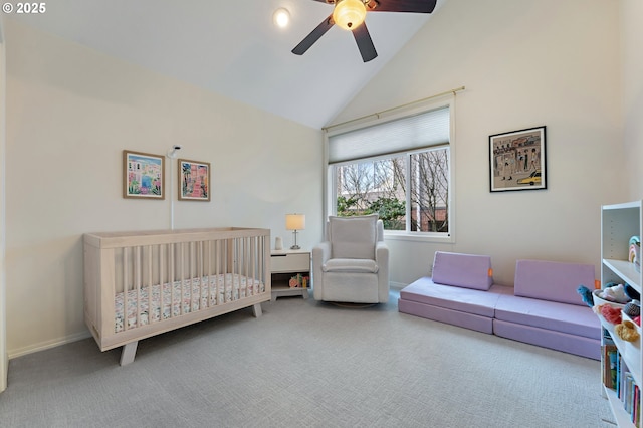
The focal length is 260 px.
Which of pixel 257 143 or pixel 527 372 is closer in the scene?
pixel 527 372

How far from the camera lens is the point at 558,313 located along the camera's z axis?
2109mm

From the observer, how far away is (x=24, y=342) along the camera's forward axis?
2.03 metres

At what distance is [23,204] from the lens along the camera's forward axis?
2.02 m

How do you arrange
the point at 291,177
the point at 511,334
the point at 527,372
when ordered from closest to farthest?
the point at 527,372 → the point at 511,334 → the point at 291,177

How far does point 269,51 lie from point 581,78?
10.2 feet

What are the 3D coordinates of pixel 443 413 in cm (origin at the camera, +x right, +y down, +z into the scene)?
(65, 105, 140)

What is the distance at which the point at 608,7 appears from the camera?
2.39m

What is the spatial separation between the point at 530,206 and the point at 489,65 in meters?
1.63

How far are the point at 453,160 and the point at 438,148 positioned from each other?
0.89 feet

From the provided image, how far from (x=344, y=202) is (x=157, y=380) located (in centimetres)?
337

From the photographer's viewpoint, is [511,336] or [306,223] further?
[306,223]

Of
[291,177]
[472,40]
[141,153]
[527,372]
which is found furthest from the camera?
[291,177]

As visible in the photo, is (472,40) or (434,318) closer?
(434,318)

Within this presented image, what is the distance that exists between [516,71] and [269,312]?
3.69 metres

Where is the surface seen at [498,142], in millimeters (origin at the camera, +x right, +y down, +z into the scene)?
(1955, -792, 2916)

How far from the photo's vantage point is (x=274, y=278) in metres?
3.54

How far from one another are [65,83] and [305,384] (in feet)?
9.84

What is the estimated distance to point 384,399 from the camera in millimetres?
1509

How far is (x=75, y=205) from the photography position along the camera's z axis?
7.33ft

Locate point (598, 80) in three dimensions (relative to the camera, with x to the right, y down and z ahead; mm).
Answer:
(2545, -1224, 2432)

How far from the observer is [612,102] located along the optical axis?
238cm

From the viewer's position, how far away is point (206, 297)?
7.66ft
